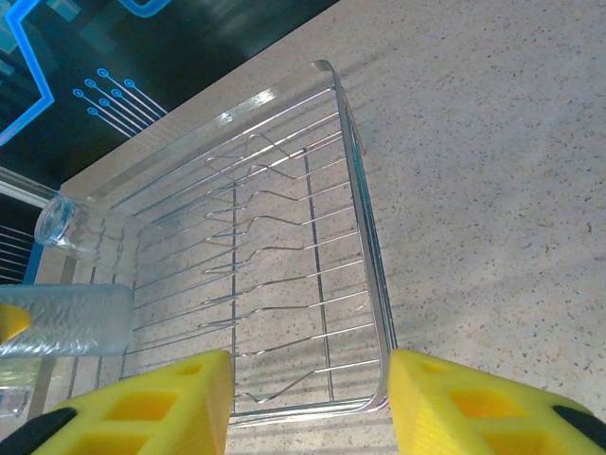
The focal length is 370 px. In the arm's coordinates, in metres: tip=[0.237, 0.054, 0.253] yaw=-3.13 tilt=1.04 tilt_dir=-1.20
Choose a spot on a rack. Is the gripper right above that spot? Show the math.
Rack: at (272, 277)
Where the gripper would land: (477, 403)
Offset right in the image ~ -0.193 m
Offset up in the image ~ 0.139 m
Image right, in the arm's axes = (cos(yaw), sin(yaw)) = (cos(-3.13), sin(-3.13)) = (-1.000, -0.012)
Image up, in the arm's axes = (-sin(yaw), cos(yaw)) = (0.012, -1.000)
Move = offset right * image right + offset up * image up = -0.193 * (-1.000, -0.012) + 0.139 * (0.012, -1.000) = (0.195, -0.137) m
Target = tip + move = (0.237, 0.054) + (0.195, -0.137) = (0.432, -0.083) m
Distance to move = sqrt(0.195**2 + (-0.137)**2) = 0.238 m
Lined up (within 0.02 m)? 0.238 >= 0.02, so no
